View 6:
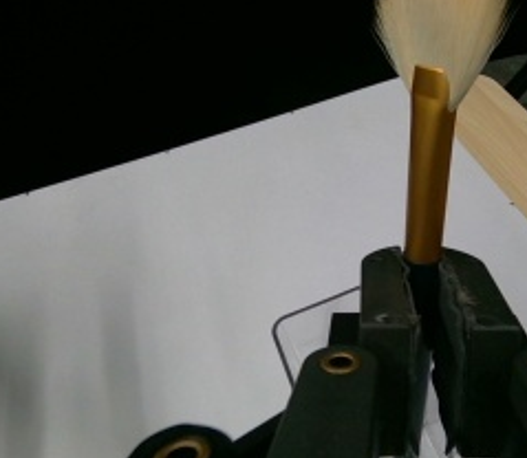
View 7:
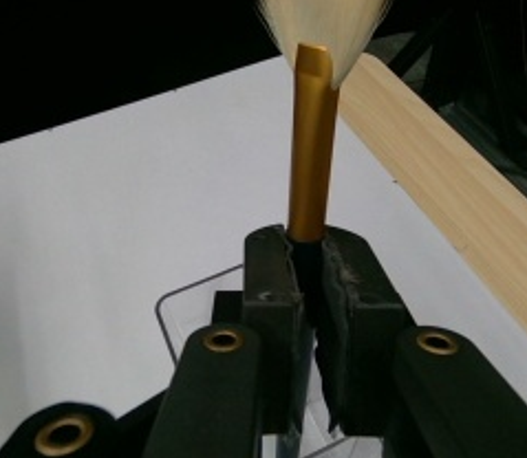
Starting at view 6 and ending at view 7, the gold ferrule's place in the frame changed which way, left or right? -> left
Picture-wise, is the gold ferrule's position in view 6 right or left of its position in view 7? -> right
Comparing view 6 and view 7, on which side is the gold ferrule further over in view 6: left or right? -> right
